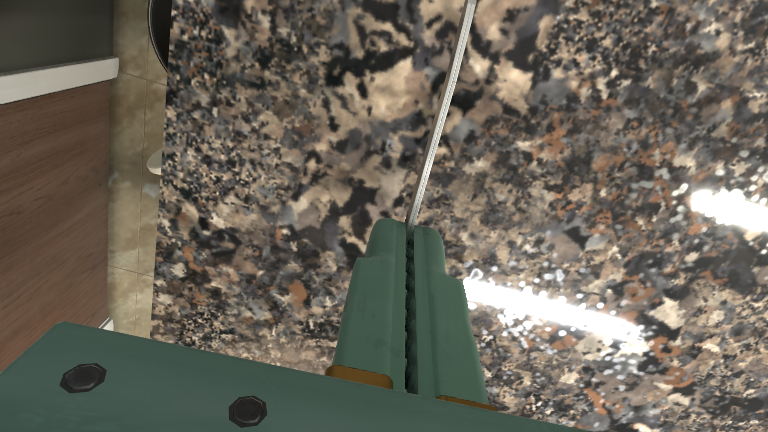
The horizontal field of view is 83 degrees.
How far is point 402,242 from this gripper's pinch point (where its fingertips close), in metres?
0.018

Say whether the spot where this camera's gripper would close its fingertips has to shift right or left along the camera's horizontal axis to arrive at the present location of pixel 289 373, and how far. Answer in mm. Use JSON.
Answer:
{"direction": "left", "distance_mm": 20}

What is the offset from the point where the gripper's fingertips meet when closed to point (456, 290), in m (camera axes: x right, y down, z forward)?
(0.013, 0.009, -0.037)

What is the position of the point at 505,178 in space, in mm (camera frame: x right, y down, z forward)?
(60, -18, 214)

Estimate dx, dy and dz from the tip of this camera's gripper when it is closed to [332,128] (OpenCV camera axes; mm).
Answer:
(-31, -53, 55)

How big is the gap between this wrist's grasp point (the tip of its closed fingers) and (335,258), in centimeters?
9.2

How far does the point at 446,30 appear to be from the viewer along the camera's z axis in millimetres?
187

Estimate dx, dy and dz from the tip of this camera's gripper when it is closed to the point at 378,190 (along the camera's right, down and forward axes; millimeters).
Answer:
(-9, -24, 67)

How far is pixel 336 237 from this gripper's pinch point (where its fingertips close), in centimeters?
8.6

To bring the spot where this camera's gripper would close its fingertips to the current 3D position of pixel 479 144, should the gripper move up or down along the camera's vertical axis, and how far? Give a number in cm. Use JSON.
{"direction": "up", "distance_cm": 4.5}

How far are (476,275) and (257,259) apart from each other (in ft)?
0.396

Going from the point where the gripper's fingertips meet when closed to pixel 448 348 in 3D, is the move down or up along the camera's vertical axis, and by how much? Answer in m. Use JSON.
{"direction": "down", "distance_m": 0.018}

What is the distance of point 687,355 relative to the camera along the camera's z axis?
0.255 meters

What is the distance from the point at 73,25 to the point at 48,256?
1.769 feet

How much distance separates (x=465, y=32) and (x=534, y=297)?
0.169m

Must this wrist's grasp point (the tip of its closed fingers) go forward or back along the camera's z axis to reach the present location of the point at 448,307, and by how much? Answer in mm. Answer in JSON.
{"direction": "back", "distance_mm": 44}

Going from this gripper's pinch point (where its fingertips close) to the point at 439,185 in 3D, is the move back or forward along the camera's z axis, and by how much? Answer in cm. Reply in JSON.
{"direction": "forward", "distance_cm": 6.5}

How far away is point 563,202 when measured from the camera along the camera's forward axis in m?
0.218

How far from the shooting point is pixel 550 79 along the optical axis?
0.193 m

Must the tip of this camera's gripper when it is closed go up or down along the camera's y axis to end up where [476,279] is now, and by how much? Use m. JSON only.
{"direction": "down", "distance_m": 0.024}
